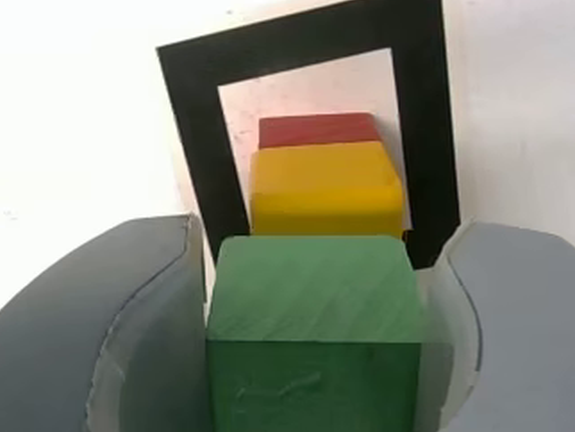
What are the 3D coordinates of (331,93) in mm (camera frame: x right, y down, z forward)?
(15, -43, 259)

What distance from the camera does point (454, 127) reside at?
0.871 feet

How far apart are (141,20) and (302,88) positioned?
6.1cm

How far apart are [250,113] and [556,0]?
107 millimetres

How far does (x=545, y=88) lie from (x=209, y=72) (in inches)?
4.63

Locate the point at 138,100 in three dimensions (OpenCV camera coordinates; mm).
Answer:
(-55, -42, 257)

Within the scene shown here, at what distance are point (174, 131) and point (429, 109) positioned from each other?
9.3cm

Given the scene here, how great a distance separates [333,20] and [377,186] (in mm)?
79

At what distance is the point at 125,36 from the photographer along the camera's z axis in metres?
0.248

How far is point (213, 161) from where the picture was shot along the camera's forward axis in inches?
10.52

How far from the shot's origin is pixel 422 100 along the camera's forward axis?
0.261m

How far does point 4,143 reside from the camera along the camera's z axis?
10.30 inches

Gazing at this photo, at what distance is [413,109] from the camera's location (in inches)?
10.32

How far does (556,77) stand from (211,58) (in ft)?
0.393

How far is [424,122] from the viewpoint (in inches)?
10.40

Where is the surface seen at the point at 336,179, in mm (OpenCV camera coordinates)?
(13, -10, 202)

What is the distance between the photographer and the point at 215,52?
0.252m

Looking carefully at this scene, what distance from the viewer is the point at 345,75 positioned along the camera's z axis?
0.257 metres
